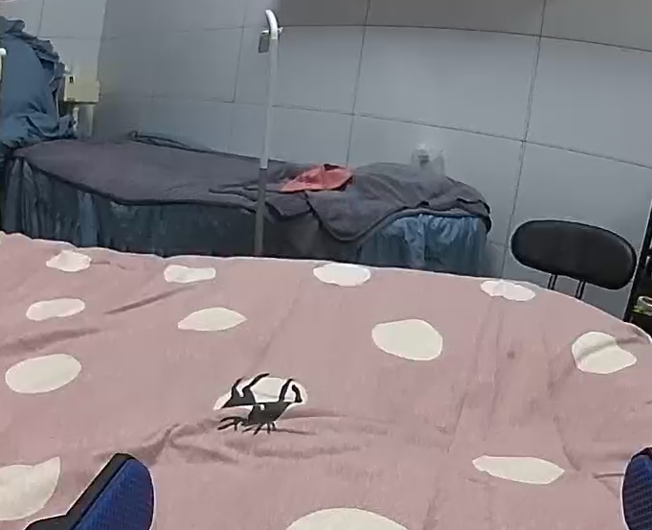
[INFO] pixel (67, 352) range from camera: 0.50 metres
[INFO] depth to the black stool seen at (573, 252): 1.27 metres
[INFO] true distance the black stool seen at (573, 252) to pixel (569, 487): 1.04 metres
